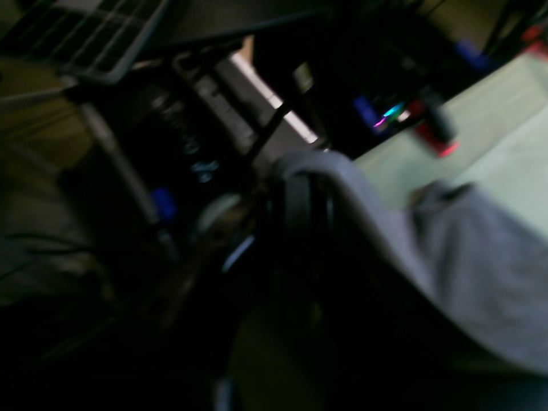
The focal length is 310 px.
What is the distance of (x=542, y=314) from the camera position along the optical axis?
321 millimetres

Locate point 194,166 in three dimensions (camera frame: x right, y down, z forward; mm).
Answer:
(-236, -117, 941)

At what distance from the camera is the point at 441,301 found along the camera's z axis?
0.318 m

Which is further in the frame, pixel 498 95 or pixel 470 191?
pixel 498 95

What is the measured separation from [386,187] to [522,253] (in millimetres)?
177

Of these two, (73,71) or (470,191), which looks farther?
(470,191)

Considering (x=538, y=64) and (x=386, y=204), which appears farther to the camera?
(x=538, y=64)

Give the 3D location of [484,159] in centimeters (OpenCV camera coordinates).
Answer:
(29.8, -6.5, 42.8)

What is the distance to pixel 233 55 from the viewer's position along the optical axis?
1227 millimetres

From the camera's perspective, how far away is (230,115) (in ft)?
3.467

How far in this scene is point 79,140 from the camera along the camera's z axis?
4.615 ft

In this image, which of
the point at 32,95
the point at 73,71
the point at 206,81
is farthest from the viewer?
the point at 32,95

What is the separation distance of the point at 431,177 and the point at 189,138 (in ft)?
2.541

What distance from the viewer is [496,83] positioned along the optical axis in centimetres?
51.1

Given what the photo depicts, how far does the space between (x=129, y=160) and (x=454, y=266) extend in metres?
0.891

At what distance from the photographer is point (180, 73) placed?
115.4cm

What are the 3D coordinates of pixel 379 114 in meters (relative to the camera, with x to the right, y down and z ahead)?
(0.178, -0.153, 0.517)

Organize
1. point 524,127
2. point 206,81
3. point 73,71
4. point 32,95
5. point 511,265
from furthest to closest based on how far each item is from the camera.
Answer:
1. point 32,95
2. point 206,81
3. point 524,127
4. point 511,265
5. point 73,71

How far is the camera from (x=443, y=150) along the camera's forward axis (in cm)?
42.0

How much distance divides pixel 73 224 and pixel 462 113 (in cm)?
130.4

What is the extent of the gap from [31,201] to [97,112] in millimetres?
522

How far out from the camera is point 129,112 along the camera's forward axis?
1.034 m

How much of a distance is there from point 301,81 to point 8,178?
132.8 cm
